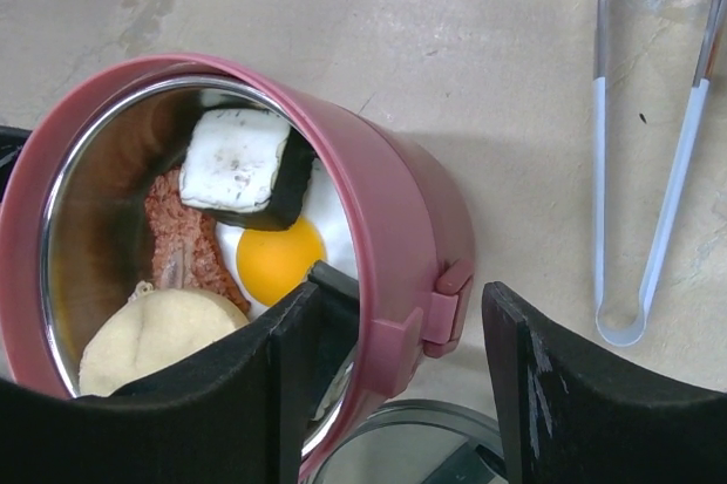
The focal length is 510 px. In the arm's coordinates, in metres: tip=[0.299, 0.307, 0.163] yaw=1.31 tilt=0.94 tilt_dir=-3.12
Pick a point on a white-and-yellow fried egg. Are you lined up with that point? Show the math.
White-and-yellow fried egg: pixel (269, 257)
Going straight down, the gripper lands at: (401, 310)
Gap right in the picture ≈ -0.064 m
Gap up in the picture ≈ 0.015 m
Picture right, in the arm's axes = (cos(yaw), sin(yaw)) = (cos(1.31), sin(1.31)) = (0.258, 0.966)
Picture up, in the arm's axes = (-sin(yaw), cos(yaw)) = (-0.966, 0.258)
Move = gap right * picture right + gap up * picture up = -0.064 * (0.258, 0.966) + 0.015 * (-0.966, 0.258) = (-0.031, -0.058) m
New position = tip + move = (0.299, 0.307) + (-0.031, -0.058) = (0.268, 0.249) m
Distance to move = sqrt((-0.031)^2 + (-0.058)^2) = 0.066 m
Lined up (within 0.02 m)? 0.066 >= 0.02, so no
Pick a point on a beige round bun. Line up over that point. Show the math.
Beige round bun: pixel (172, 321)
Going straight down, the gripper lands at: (401, 310)
Gap right in the picture ≈ -0.084 m
Gap up in the picture ≈ -0.008 m
Picture right, in the arm's axes = (cos(yaw), sin(yaw)) = (cos(1.31), sin(1.31)) = (0.258, 0.966)
Picture up, in the arm's axes = (-sin(yaw), cos(yaw)) = (-0.966, 0.258)
Move = gap right * picture right + gap up * picture up = -0.084 * (0.258, 0.966) + (-0.008) * (-0.966, 0.258) = (-0.014, -0.083) m
New position = tip + move = (0.299, 0.307) + (-0.014, -0.083) = (0.285, 0.224) m
Distance to move = sqrt((-0.014)^2 + (-0.083)^2) = 0.084 m
Lined up before the move (within 0.02 m)? 0.084 >= 0.02, so no
